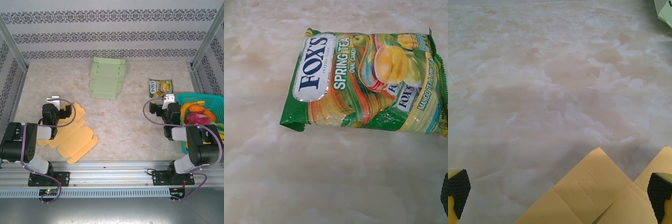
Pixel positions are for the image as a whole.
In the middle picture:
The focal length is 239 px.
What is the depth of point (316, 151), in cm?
19.6
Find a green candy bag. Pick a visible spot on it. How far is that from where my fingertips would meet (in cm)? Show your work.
Where the fingertips would meet: at (329, 185), depth ≈ 9.3 cm
Green candy bag: at (367, 84), depth ≈ 21.1 cm
Ahead = object depth - fingertip depth = 21.1 - 9.3 = 11.8 cm
Right of the fingertips ≈ 3.4 cm
Down from the fingertips ≈ -4.5 cm
Straight-line distance = sqrt(ahead^2 + right^2 + down^2) = sqrt(11.8^2 + 3.4^2 + (-4.5)^2) = 13.1 cm
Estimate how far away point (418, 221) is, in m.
0.160
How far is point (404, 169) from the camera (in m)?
0.185
